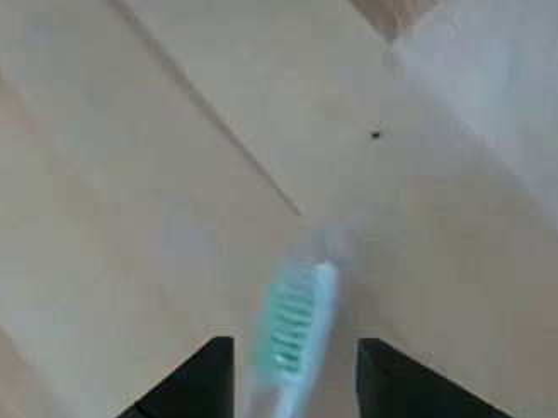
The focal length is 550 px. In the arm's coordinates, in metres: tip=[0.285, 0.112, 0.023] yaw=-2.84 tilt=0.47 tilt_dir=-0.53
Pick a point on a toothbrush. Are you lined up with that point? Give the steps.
Toothbrush: pixel (301, 298)
Going straight down, the gripper lands at: (325, 335)
Offset right in the picture ≈ -0.006 m
Offset up in the picture ≈ 0.009 m
Picture right, in the arm's axes = (cos(yaw), sin(yaw)) = (cos(-2.84), sin(-2.84)) = (-0.955, -0.297)
Picture up, in the arm's axes = (-sin(yaw), cos(yaw)) = (0.297, -0.955)
Move = offset right × picture right + offset up × picture up = -0.006 × (-0.955, -0.297) + 0.009 × (0.297, -0.955) = (0.008, -0.007) m
Goal = tip + move = (0.285, 0.112) + (0.008, -0.007) = (0.293, 0.105) m
Length of the move = √(0.008² + (-0.007)²) = 0.011 m
Lined up (within 0.02 m)? 0.011 < 0.02, so yes
